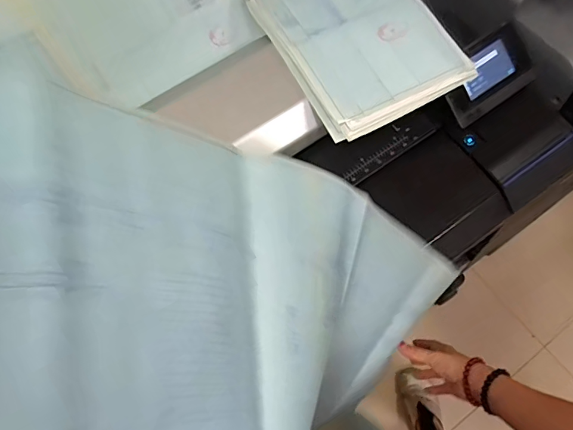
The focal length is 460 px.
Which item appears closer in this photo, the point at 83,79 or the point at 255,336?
the point at 255,336

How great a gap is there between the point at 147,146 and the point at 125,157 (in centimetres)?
2.3

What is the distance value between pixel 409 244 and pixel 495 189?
18.9cm

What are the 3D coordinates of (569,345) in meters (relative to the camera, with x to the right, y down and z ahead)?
(0.876, 0.402, 1.319)

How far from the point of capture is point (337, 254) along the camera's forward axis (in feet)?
1.454

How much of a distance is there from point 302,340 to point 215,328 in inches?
3.66

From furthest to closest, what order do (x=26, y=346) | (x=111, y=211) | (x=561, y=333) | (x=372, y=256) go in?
(x=561, y=333) > (x=372, y=256) > (x=111, y=211) > (x=26, y=346)

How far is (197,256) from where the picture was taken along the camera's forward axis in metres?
0.310

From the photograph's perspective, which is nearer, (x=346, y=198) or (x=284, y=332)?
(x=284, y=332)

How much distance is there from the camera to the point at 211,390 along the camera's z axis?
27.7 centimetres

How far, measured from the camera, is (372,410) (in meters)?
1.323

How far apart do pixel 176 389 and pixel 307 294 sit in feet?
0.487

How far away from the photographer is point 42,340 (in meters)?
0.208

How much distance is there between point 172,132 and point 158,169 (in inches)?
1.46

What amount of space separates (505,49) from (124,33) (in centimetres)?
58.5

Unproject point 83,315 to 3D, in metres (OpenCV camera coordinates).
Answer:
(-0.096, 0.048, 0.228)

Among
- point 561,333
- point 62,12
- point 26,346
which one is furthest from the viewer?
point 561,333

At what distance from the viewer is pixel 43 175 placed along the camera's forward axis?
0.253m

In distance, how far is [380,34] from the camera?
0.669 metres

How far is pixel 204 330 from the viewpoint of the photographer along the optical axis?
28.6cm

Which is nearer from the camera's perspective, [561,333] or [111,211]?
[111,211]

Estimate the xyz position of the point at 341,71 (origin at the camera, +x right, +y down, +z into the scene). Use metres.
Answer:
(0.079, -0.199, 0.644)

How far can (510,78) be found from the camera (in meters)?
0.704
